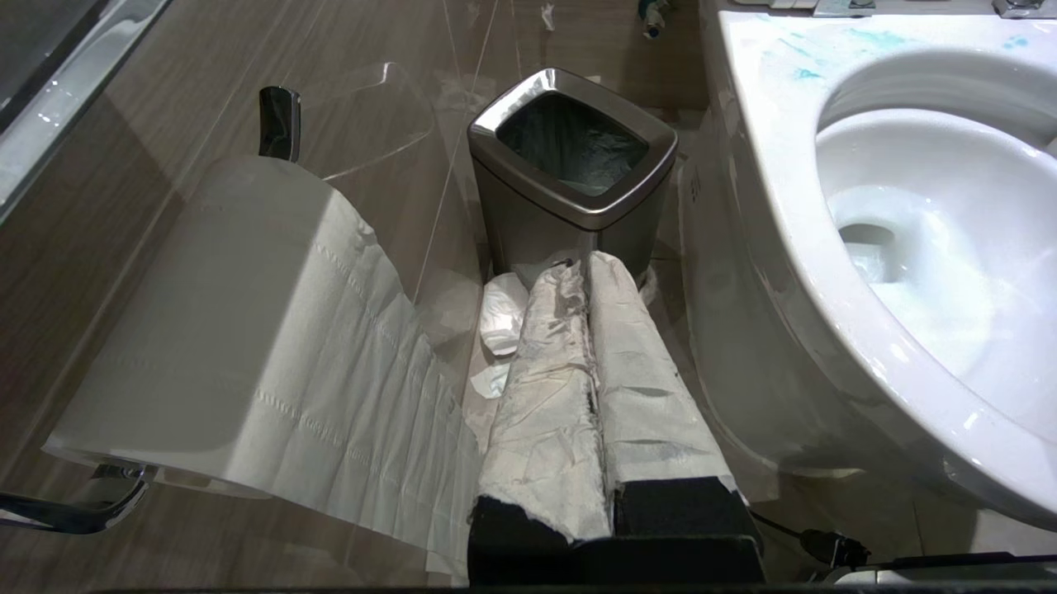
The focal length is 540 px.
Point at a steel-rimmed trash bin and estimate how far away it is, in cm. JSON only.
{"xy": [571, 149], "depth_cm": 73.1}
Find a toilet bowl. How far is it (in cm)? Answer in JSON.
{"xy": [868, 178], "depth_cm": 59.0}
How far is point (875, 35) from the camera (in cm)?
50.1
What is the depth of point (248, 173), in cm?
18.4
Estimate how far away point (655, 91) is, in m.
1.042
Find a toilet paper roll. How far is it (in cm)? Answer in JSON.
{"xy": [266, 386], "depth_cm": 16.5}
